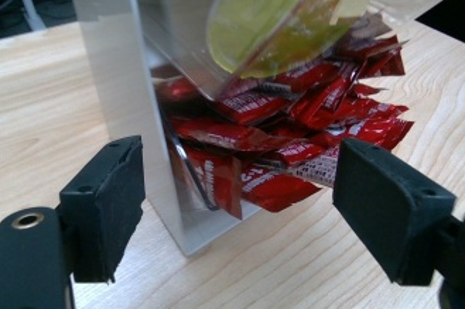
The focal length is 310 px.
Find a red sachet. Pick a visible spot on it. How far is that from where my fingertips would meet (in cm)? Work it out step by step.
Where the fingertips would meet: at (235, 160), depth ≈ 11.4 cm
Red sachet: at (216, 167), depth ≈ 13.2 cm
Forward = object depth - fingertip depth = 13.2 - 11.4 = 1.8 cm
Right of the fingertips ≈ -0.6 cm
Down from the fingertips ≈ 0.4 cm
Distance = √(forward² + right² + down²) = √(1.8² + (-0.6)² + 0.4²) = 1.9 cm
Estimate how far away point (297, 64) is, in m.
0.12
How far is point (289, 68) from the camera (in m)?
0.12
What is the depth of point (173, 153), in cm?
15.1
